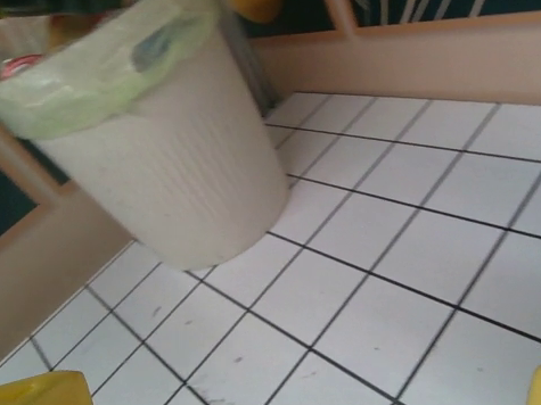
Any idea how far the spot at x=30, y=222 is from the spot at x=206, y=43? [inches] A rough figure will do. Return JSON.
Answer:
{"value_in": 17}
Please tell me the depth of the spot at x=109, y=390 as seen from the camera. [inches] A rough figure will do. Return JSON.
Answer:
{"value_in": 20}
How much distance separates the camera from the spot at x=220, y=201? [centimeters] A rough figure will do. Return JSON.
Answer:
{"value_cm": 53}
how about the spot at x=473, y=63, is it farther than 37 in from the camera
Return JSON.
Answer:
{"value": false}
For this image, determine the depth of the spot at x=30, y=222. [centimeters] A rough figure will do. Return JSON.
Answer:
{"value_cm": 70}
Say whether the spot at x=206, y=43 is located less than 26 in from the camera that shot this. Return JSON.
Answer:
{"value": true}
